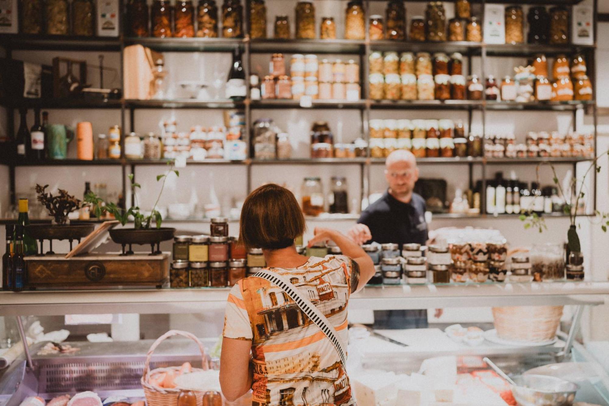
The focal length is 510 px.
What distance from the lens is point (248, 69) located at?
4020 millimetres

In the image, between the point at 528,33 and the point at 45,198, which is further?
the point at 528,33

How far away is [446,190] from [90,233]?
3274mm

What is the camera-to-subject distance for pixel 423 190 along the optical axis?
172 inches

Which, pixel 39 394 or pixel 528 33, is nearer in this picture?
pixel 39 394

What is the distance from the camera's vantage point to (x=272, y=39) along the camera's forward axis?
401 centimetres

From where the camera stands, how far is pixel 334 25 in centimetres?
418

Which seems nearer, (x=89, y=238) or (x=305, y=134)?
(x=89, y=238)

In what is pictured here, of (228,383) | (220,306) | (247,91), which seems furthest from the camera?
(247,91)

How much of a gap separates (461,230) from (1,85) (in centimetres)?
373

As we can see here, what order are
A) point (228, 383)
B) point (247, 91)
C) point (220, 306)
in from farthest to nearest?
point (247, 91) → point (220, 306) → point (228, 383)

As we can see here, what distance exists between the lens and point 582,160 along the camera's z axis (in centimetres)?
450

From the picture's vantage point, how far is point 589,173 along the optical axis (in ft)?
15.3

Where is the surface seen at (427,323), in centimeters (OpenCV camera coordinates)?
(53, 52, 220)

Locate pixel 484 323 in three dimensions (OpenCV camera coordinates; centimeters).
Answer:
(79, 53, 222)

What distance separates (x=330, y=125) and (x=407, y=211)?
138 cm

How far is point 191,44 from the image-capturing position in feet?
13.6

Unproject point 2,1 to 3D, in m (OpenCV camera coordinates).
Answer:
(-2.35, -1.57, 3.95)

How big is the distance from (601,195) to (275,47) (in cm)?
326

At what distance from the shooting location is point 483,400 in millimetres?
1882

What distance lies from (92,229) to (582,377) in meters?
1.99

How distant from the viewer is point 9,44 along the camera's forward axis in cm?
412

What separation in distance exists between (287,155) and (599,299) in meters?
2.70
